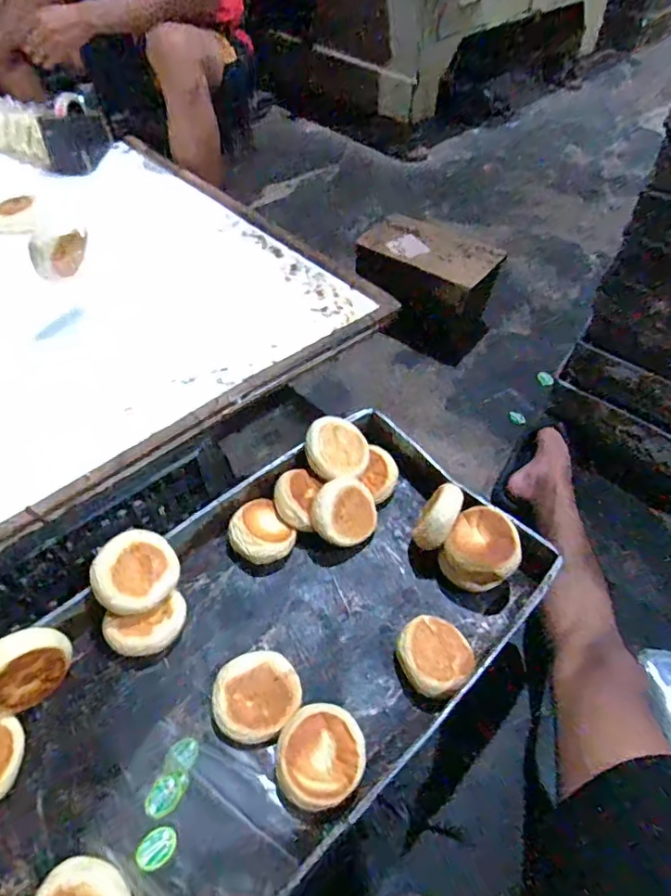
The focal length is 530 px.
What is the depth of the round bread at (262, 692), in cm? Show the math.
Edges: (258, 650), (257, 745)
Real size ≈ 11.0 cm
Apparent size = √((258 - 257)² + (745 - 650)²) = 95 px
Distance = focal length · real size / apparent size = 530 · 11.0 / 95 = 61.4 cm
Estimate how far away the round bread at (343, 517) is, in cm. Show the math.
Edges: (344, 477), (344, 548)
Real size ≈ 10.0 cm
Apparent size = 548 - 477 = 71 px
Distance = focal length · real size / apparent size = 530 · 10.0 / 71 = 74.6 cm
